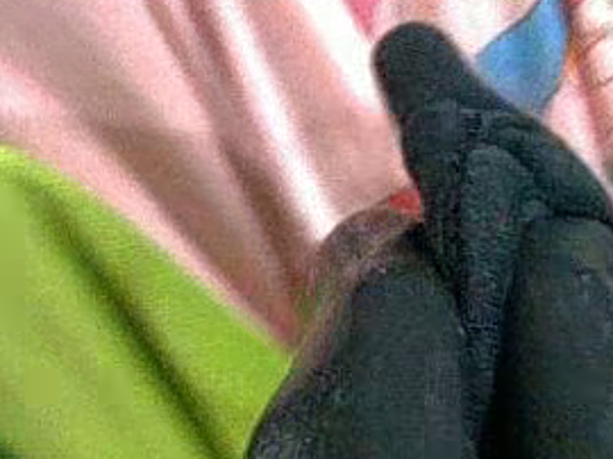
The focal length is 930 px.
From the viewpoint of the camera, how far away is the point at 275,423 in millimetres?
68

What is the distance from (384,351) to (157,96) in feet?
1.492

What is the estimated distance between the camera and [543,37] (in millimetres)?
492

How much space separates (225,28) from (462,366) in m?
0.420

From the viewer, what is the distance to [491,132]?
0.277 ft

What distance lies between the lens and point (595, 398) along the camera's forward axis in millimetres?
60

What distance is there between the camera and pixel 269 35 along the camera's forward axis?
46.6 cm

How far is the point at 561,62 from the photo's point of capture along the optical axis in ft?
1.653

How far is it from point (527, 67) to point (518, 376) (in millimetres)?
462

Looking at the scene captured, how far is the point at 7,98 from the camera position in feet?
1.633

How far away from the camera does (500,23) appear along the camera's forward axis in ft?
1.590

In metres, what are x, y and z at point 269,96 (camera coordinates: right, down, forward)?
(-0.019, -0.070, 0.491)

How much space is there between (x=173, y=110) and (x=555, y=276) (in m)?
0.454

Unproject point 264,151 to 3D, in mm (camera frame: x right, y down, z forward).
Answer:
(-22, -44, 517)

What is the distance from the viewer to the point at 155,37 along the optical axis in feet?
1.583

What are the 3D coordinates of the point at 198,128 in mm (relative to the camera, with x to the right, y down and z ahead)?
(-58, -56, 516)

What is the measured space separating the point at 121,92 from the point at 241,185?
0.085m

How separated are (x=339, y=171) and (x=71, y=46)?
0.509 ft
